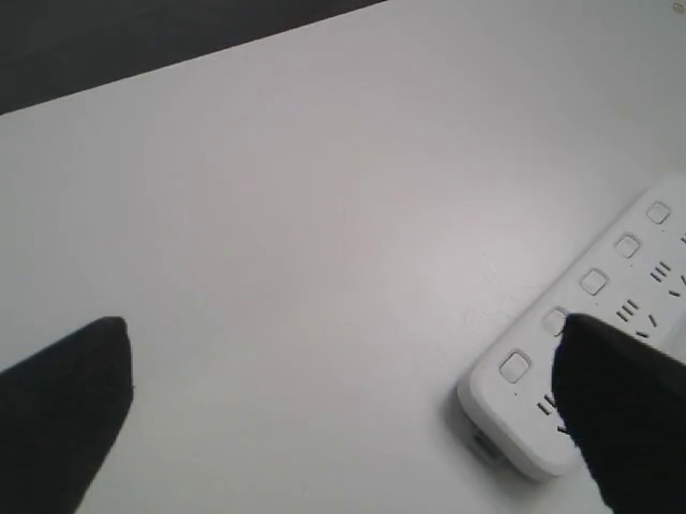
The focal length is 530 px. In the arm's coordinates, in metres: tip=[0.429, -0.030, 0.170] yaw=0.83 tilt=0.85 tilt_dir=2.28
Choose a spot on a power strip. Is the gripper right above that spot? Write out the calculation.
Power strip: pixel (627, 281)
Spot straight below the gripper: (291, 457)
Error right in the image ≈ 0.219 m
Error up in the image ≈ 0.112 m
Image right, in the arm's axes = (cos(yaw), sin(yaw)) = (cos(0.83), sin(0.83)) = (0.675, 0.738)
Image up, in the arm's axes = (-sin(yaw), cos(yaw)) = (-0.738, 0.675)
Move = error right × image right + error up × image up = 0.219 × (0.675, 0.738) + 0.112 × (-0.738, 0.675) = (0.065, 0.237) m
New position = tip + move = (0.429, -0.030) + (0.065, 0.237) = (0.494, 0.207) m
Length of the move = √(0.065² + 0.237²) = 0.246 m
Lined up (within 0.02 m)? 0.246 ≥ 0.02, so no
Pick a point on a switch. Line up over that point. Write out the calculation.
Switch: pixel (516, 366)
Spot straight below the gripper: (291, 457)
Error right in the image ≈ 0.127 m
Error up in the image ≈ 0.049 m
Image right, in the arm's axes = (cos(yaw), sin(yaw)) = (cos(0.83), sin(0.83)) = (0.675, 0.738)
Image up, in the arm's axes = (-sin(yaw), cos(yaw)) = (-0.738, 0.675)
Move = error right × image right + error up × image up = 0.127 × (0.675, 0.738) + 0.049 × (-0.738, 0.675) = (0.050, 0.127) m
New position = tip + move = (0.429, -0.030) + (0.050, 0.127) = (0.479, 0.097) m
Length of the move = √(0.050² + 0.127²) = 0.136 m
Lined up already (within 0.02 m)? 0.136 ≥ 0.02, so no
